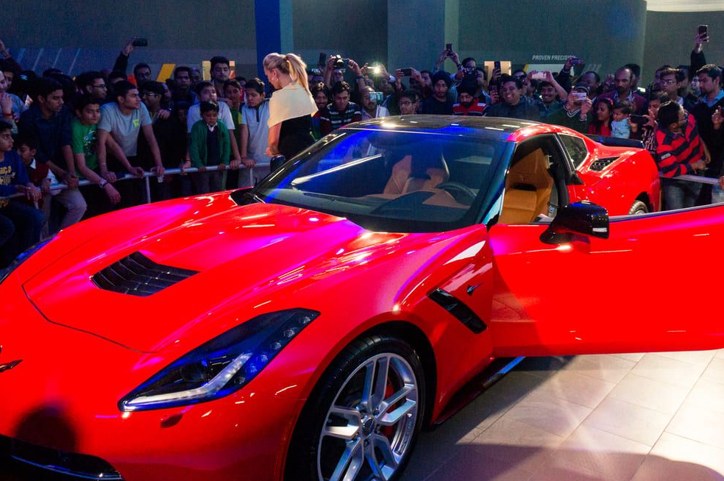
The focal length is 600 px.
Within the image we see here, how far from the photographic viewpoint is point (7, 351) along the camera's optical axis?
206 cm

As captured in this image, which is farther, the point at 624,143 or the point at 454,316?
the point at 624,143

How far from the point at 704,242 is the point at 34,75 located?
25.8 ft

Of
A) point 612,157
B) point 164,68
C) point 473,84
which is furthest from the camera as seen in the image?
point 164,68

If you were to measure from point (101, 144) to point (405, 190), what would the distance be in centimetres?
378

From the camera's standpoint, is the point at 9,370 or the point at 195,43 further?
the point at 195,43

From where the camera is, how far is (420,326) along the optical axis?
7.55ft

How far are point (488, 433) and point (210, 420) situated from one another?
4.99ft

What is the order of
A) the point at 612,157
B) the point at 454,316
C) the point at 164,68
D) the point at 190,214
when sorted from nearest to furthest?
the point at 454,316
the point at 190,214
the point at 612,157
the point at 164,68

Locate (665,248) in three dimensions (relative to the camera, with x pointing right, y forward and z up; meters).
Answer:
(1.42, 2.75, -0.04)

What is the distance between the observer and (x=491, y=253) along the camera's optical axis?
104 inches

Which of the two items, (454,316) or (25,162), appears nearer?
(454,316)

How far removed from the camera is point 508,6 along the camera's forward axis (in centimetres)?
1713

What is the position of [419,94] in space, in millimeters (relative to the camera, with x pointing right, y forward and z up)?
(928, 9494, 2337)

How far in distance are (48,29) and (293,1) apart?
614cm

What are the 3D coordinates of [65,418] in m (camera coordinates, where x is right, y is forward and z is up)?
(-0.86, 1.80, -0.51)

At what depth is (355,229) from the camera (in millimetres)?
2574

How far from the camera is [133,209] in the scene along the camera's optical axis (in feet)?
10.9

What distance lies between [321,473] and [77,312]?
102cm

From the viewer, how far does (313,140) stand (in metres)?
5.80

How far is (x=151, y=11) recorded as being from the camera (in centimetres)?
1513

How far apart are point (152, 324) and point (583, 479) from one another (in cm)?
184

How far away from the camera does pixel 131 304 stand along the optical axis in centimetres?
213
